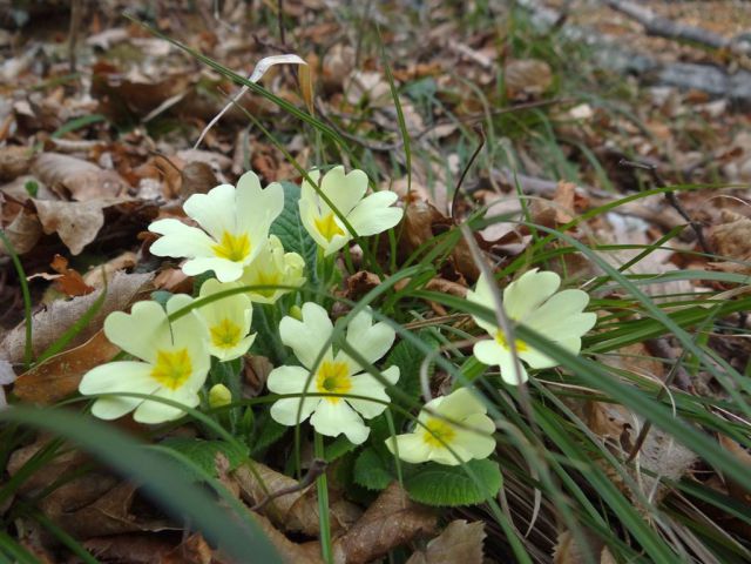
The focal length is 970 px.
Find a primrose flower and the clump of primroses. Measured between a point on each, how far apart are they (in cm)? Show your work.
Primrose flower: at (332, 375), depth ≈ 24.5 cm
Clump of primroses: at (308, 326), depth ≈ 23.8 cm
Difference across the image ≈ 1.4 cm
Depth difference = 24.5 - 23.8 = 0.7 cm
Straight-line distance = √(difference across the image² + depth difference²) = √(1.4² + 0.7²) = 1.6 cm
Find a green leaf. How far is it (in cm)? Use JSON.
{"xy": [454, 483], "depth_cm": 24.2}
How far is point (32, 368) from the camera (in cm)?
24.9
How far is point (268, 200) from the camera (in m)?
0.240
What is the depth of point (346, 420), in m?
0.235
